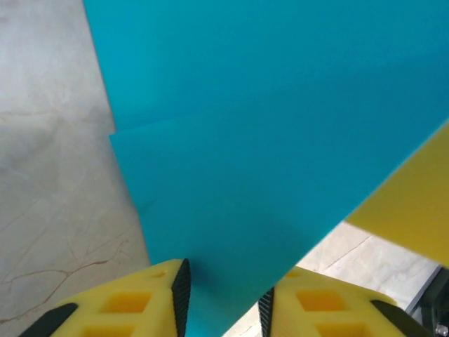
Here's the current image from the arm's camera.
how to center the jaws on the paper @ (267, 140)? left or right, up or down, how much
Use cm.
1.0 cm right / 5.0 cm up.
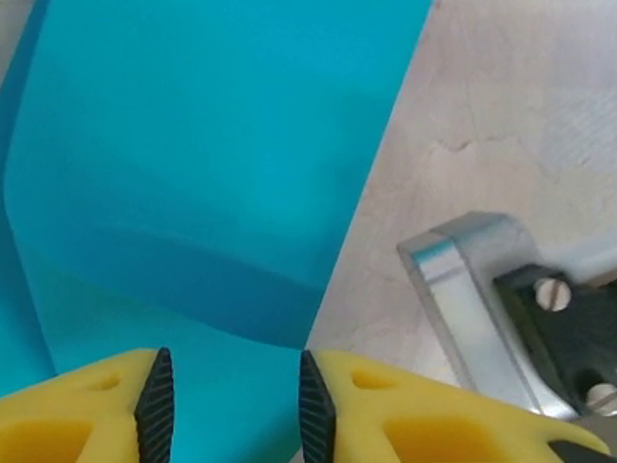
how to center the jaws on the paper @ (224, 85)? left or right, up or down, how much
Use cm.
0.2 cm left / 2.3 cm up.
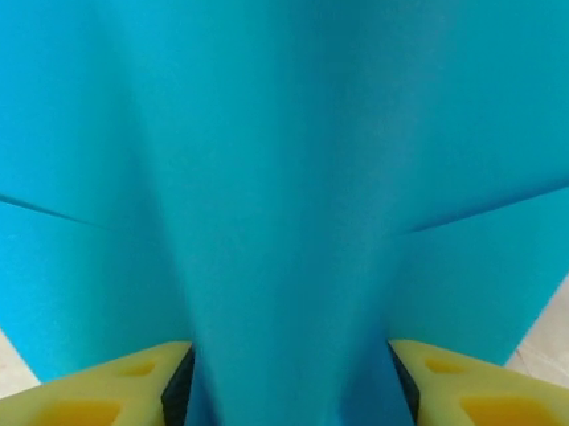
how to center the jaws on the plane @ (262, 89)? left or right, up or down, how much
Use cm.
0.4 cm left / 5.1 cm up.
